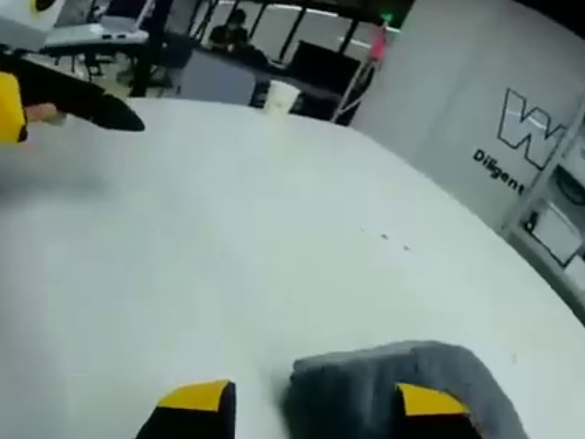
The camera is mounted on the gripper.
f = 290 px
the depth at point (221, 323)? The depth is 16.8 cm.
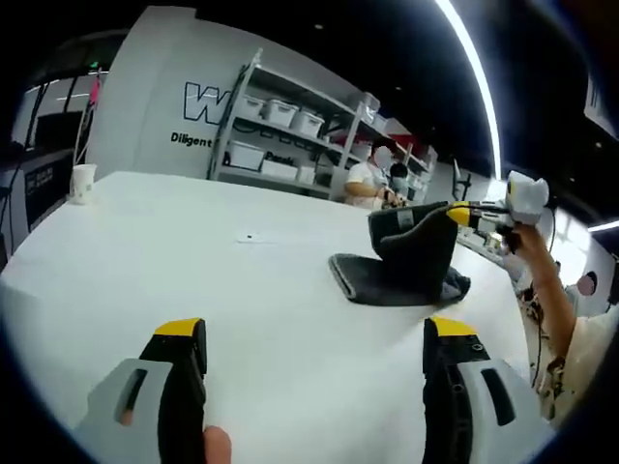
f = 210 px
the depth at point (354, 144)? The depth is 302.7 cm.
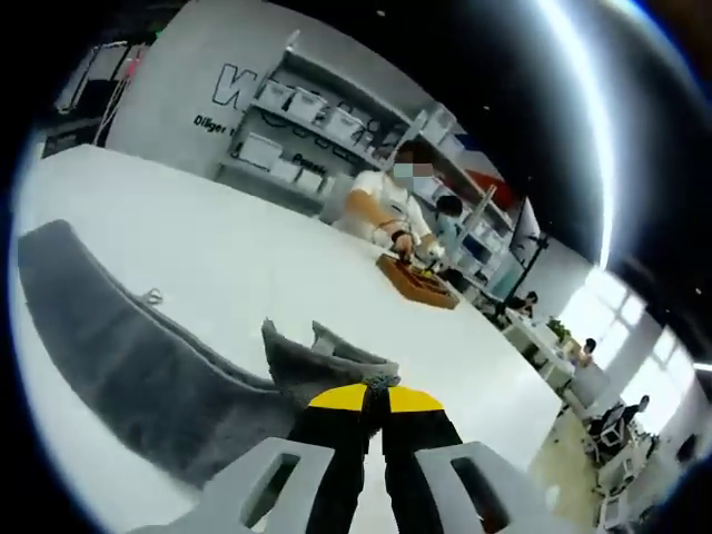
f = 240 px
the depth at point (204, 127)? The depth is 165.1 cm.
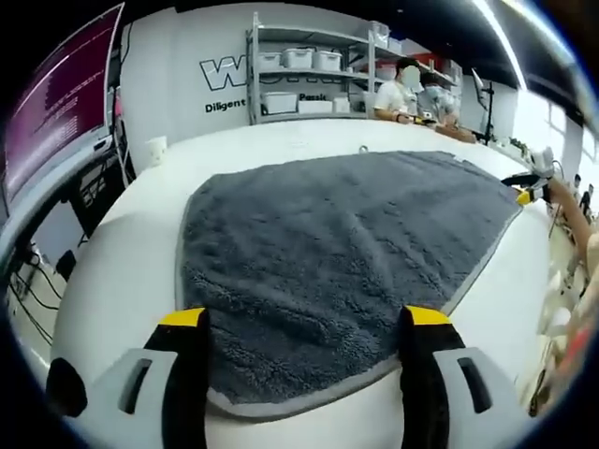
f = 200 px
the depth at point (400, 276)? The depth is 13.5 cm.
